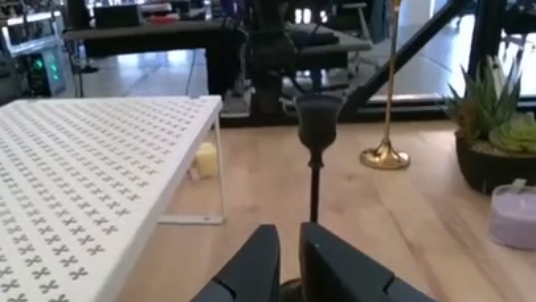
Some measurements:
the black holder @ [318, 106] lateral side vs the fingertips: right
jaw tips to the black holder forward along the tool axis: 15.8 centimetres
